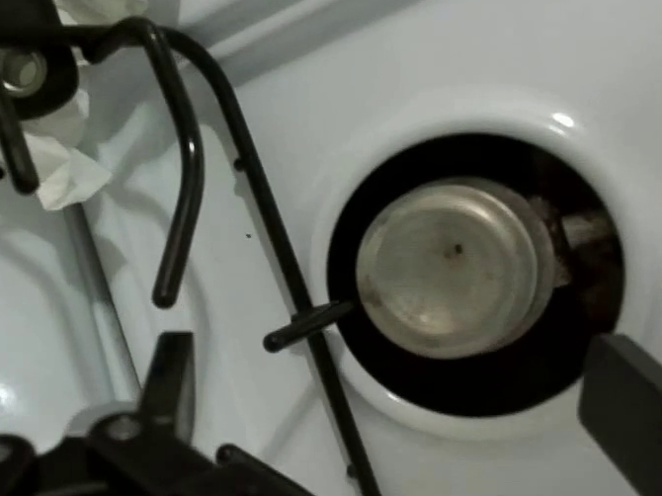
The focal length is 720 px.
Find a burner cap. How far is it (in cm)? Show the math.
Pixel: (456, 254)
Edge pixels: (362, 299), (549, 237)
Span in pixels = √((549 − 362)² + (299 − 237)²) = 197 px
True span ≈ 6.7 cm
Distance from the camera = focal length × true span / span in pixels = 720 × 6.7 / 197 = 24.5 cm
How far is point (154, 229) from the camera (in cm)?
29.3
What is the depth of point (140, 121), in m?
0.290
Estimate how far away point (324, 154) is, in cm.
27.3
